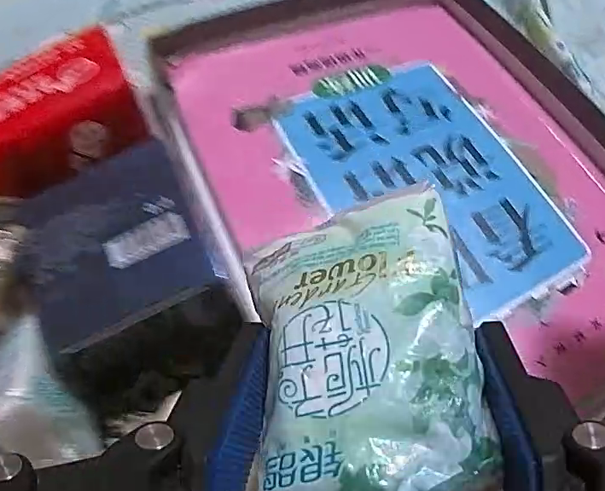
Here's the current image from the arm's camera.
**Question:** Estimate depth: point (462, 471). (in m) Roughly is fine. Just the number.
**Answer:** 0.09

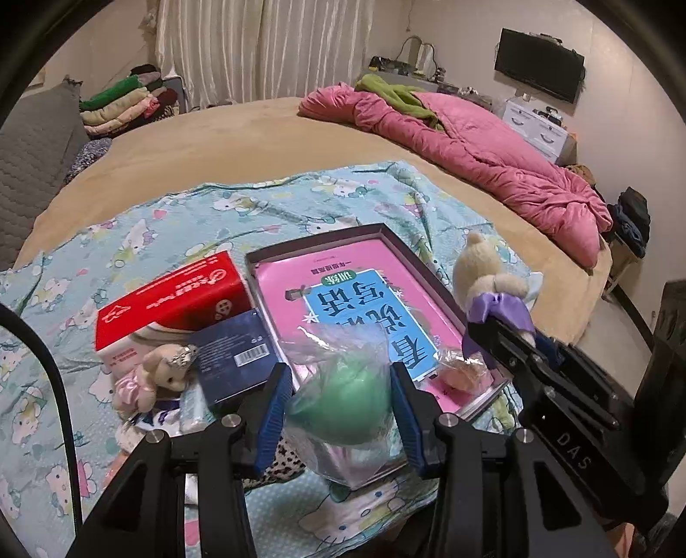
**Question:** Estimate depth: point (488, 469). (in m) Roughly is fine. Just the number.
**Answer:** 0.06

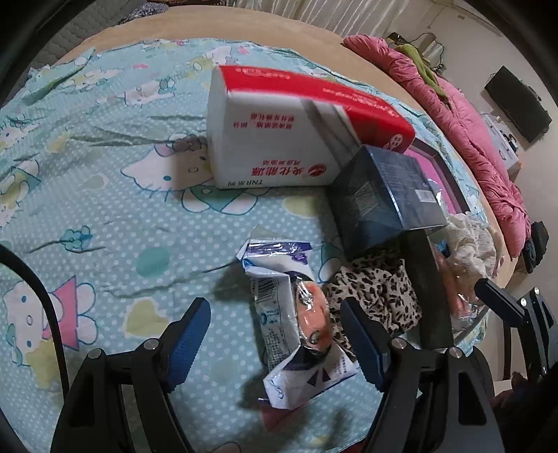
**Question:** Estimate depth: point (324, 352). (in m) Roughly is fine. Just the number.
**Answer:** 0.10

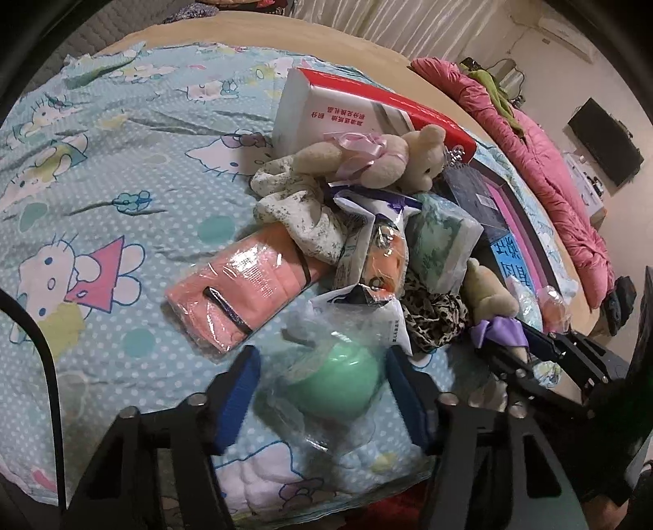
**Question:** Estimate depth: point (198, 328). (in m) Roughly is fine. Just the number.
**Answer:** 0.11

